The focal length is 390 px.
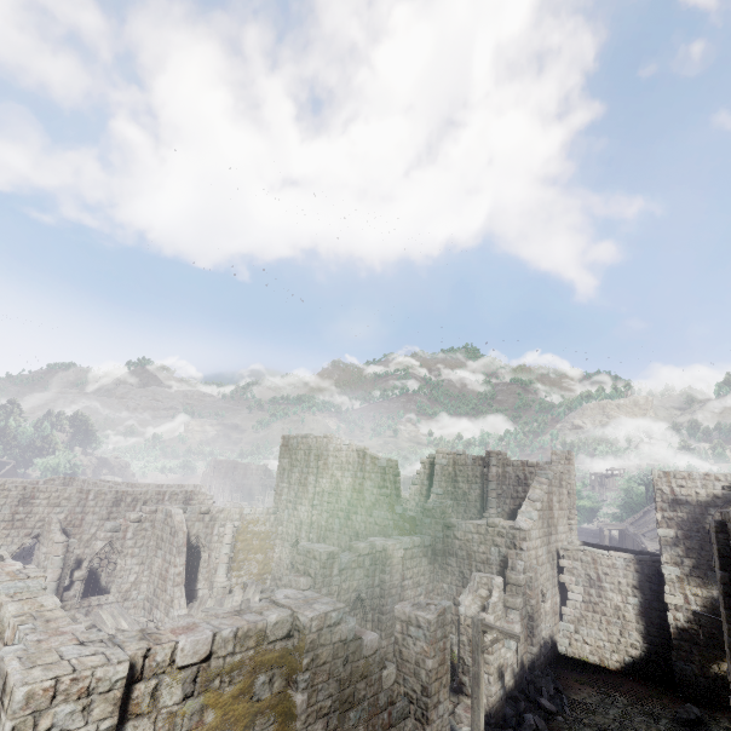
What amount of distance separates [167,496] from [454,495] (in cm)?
2262

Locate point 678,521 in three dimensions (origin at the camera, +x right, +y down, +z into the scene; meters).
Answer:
(15.80, 8.07, 19.83)

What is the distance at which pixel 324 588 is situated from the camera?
1494 cm

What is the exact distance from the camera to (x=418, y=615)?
11.9m

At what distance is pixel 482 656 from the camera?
38.7 ft

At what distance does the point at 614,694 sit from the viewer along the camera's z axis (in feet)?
58.3

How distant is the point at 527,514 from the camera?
21.2 metres

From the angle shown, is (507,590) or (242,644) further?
(507,590)

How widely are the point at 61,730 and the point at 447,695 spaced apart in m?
10.9

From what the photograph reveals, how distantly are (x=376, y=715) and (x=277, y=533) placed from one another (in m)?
22.7

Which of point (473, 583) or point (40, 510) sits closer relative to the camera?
point (473, 583)

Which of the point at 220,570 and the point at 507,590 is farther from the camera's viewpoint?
the point at 220,570

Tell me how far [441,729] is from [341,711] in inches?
187

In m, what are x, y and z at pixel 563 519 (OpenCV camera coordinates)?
(13.12, 10.53, 25.89)

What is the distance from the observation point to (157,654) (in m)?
5.99

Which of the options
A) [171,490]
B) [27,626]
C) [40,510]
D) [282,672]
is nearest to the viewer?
[27,626]

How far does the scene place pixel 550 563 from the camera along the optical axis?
74.6 feet

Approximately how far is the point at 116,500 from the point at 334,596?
18.7 m

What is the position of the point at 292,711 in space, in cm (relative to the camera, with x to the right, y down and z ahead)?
(-145, 686, 746)

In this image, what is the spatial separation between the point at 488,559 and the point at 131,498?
76.5ft

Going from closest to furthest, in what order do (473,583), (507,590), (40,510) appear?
(473,583)
(507,590)
(40,510)

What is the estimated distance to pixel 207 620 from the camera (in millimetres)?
7195

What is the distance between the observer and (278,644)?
7.68 metres
